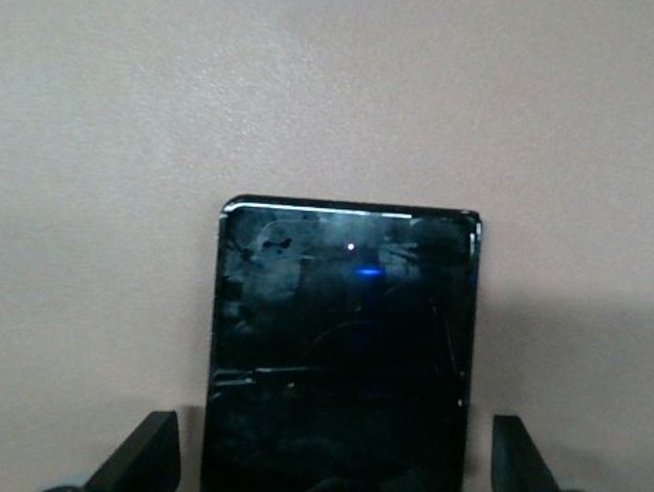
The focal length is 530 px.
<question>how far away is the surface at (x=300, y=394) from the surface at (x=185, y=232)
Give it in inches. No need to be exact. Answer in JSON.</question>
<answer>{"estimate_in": 2}</answer>
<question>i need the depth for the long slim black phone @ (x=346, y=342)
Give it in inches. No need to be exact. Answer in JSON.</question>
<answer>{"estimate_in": 6}</answer>
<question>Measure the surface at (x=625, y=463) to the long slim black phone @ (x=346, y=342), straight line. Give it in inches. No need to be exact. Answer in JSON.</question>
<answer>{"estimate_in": 4}</answer>
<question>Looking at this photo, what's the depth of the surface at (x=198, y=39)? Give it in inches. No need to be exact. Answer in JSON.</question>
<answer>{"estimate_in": 6}</answer>
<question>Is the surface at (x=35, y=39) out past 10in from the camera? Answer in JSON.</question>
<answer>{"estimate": false}</answer>
